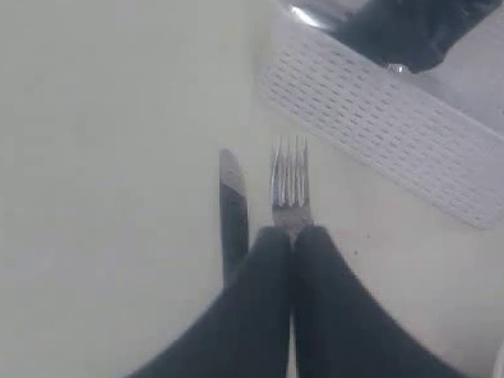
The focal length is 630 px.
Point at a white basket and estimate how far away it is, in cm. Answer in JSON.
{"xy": [480, 133], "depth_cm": 36.5}
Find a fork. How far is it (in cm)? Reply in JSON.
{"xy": [290, 164], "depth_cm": 42.3}
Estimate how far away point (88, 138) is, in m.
0.387
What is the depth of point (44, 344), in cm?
31.3
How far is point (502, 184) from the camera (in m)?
0.401
